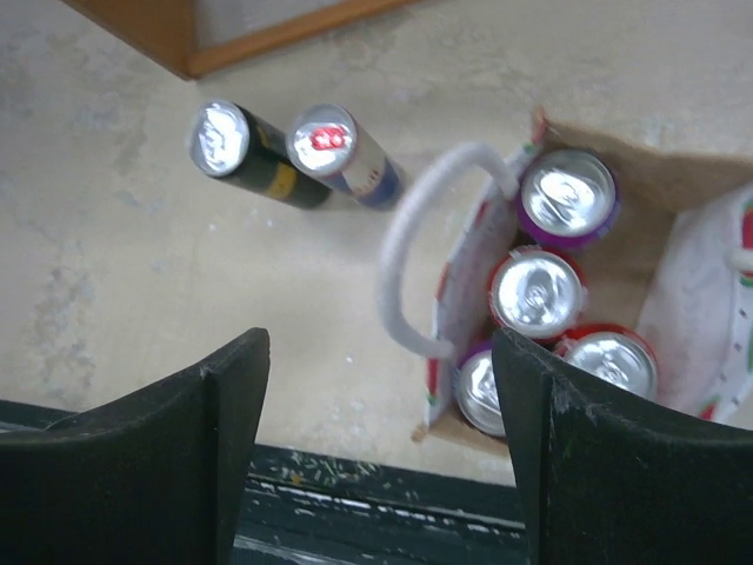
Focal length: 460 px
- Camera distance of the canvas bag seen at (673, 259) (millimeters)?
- Looks like 330mm.
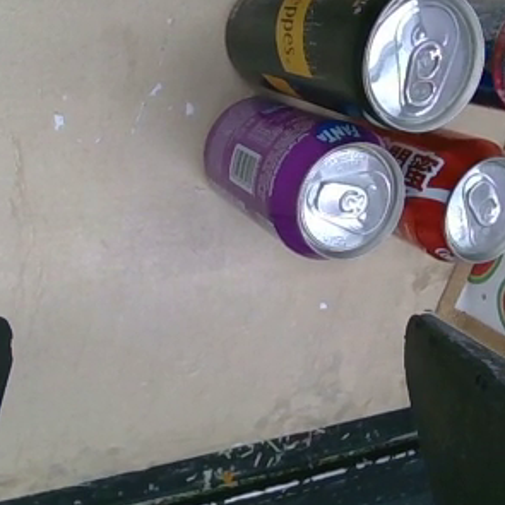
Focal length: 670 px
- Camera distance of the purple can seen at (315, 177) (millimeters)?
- Looks like 285mm.
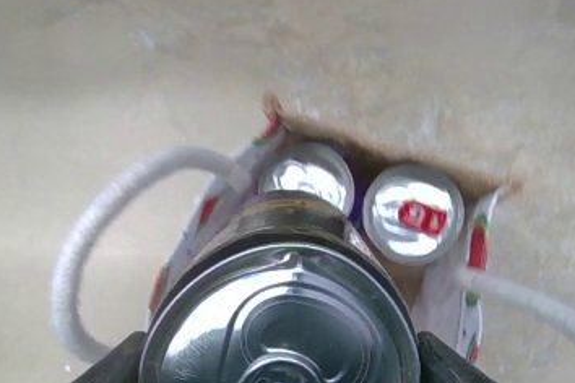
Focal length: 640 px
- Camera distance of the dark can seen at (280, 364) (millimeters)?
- Looks like 117mm.
